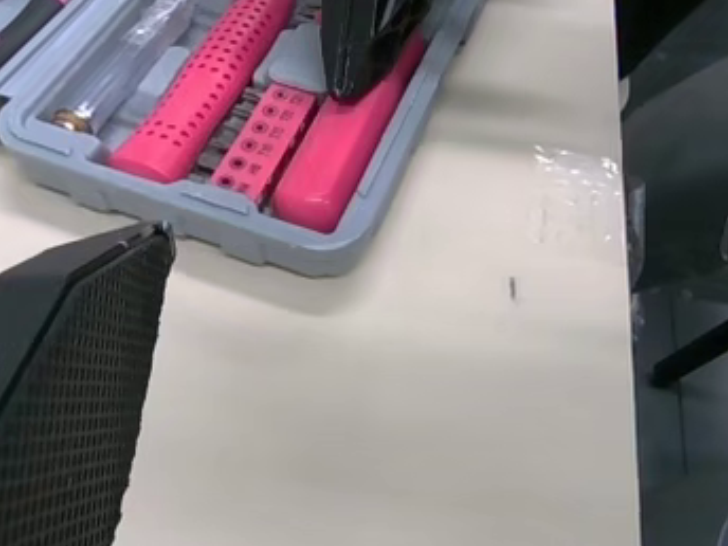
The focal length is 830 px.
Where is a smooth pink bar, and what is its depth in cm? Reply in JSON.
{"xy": [348, 144], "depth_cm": 24.3}
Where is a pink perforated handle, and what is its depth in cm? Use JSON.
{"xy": [219, 81], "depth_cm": 25.9}
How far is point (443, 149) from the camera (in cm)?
26.6
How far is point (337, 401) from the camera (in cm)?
21.0
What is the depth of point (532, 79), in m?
0.290
